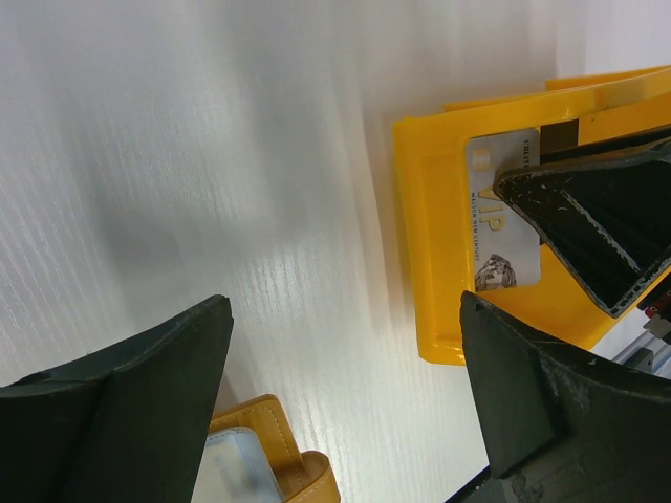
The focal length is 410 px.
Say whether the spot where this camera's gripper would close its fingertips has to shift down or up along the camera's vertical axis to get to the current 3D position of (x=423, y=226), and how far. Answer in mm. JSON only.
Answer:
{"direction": "up", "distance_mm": 30}

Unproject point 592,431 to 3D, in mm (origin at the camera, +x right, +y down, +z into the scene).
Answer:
(42, 30, 67)

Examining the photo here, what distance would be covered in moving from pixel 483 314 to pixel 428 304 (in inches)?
3.09

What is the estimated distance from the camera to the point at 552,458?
8.1 cm

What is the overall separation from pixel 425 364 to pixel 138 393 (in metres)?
0.20

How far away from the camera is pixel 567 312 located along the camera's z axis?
21.8 cm

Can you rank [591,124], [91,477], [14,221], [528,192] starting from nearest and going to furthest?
[91,477]
[14,221]
[528,192]
[591,124]

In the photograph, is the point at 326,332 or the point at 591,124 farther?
the point at 591,124

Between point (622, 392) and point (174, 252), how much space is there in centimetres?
14.3

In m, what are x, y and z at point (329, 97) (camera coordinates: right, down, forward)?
(-0.005, -0.066, 0.176)

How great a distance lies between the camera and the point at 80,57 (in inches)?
4.94

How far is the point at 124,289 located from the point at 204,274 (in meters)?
0.03

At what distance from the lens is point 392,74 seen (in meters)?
0.19

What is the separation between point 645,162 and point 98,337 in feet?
0.68

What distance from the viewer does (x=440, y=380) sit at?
0.869 ft

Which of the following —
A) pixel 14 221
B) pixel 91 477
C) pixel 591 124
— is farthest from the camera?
pixel 591 124

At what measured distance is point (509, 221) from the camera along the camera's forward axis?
0.21m

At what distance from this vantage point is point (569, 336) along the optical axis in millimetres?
206

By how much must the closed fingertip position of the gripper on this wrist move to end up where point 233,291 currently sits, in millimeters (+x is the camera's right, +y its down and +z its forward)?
(-46, -3, 22)

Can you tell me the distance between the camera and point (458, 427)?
28.9 cm

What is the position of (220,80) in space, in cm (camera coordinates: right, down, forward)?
(-4.4, -6.3, 15.0)

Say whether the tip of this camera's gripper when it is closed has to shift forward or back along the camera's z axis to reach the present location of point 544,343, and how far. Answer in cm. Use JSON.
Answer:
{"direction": "back", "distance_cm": 5.4}

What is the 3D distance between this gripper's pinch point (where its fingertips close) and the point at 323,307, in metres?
0.05

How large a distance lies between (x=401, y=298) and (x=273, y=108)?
0.12 metres

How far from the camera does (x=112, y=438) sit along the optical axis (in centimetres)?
7.4

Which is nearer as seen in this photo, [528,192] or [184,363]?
[184,363]

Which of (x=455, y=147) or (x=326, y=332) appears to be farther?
(x=326, y=332)
